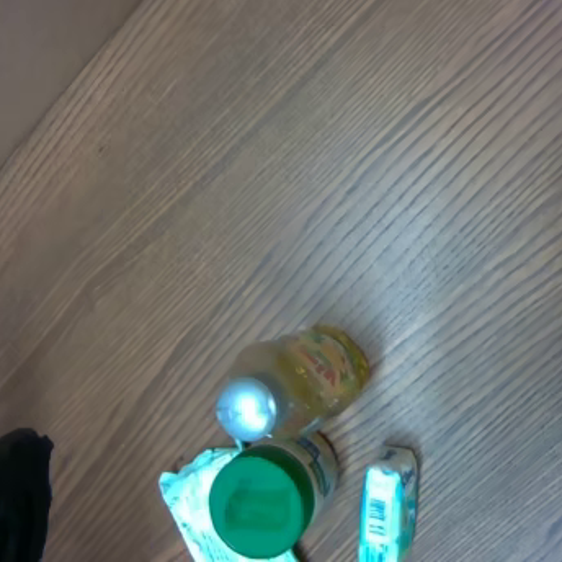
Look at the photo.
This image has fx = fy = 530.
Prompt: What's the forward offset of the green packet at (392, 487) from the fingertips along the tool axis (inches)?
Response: 7.1 inches ahead.

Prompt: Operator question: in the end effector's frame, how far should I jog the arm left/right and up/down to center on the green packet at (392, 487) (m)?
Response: It's 0.041 metres right and 0.203 metres down.

